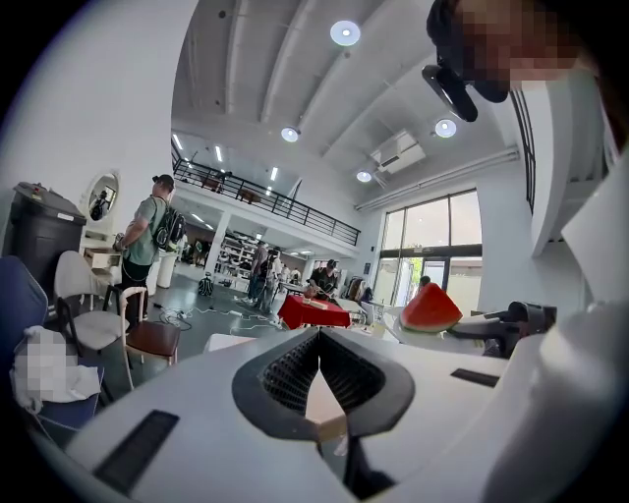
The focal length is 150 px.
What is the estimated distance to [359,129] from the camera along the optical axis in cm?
411.2

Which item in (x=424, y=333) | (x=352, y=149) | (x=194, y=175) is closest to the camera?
(x=424, y=333)

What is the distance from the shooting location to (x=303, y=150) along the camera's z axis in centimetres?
568.1

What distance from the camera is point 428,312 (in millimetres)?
153

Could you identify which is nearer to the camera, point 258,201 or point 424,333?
point 424,333

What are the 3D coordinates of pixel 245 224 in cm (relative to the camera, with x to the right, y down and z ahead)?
(-282.8, -118.0, 550.4)

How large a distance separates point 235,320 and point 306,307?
1498 millimetres

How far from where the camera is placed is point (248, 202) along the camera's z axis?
511.9cm

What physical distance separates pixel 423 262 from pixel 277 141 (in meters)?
7.139

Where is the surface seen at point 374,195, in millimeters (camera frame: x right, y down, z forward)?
(2603, -2634, 6086)

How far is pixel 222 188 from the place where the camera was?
4.557 meters

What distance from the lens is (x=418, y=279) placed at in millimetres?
4056

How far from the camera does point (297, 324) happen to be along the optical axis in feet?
5.323

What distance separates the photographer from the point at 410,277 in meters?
4.324

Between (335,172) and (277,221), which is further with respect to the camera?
(335,172)

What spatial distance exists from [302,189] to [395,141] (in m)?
3.851

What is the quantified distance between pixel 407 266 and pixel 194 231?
10.291 m

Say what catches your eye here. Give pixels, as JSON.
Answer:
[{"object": "tall window", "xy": [432, 247]}]
